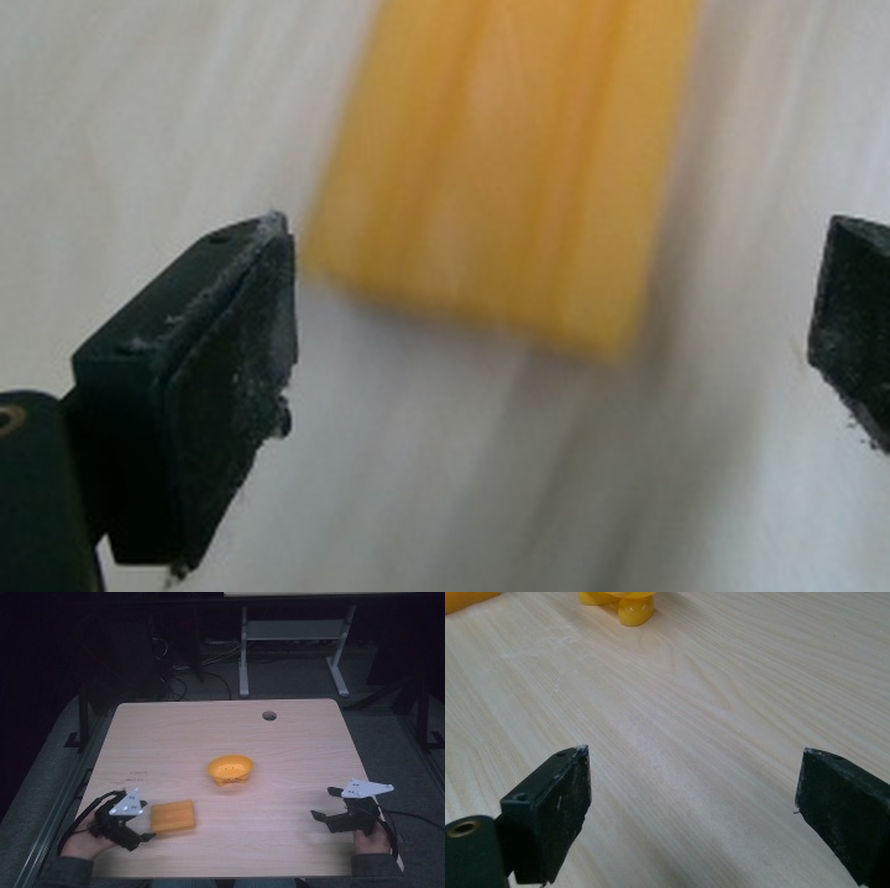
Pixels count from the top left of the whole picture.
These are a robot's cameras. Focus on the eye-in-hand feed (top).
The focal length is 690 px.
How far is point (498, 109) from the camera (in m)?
0.146
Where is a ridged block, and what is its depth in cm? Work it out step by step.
Pixel: (514, 102)
Opposite edges: (362, 58), (674, 127)
Apparent size = √((674 - 362)² + (127 - 58)²) = 320 px
Actual size ≈ 7.0 cm
Distance from the camera = focal length · actual size / apparent size = 690 · 7.0 / 320 = 15.1 cm
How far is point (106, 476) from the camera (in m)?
0.066
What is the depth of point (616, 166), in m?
0.139
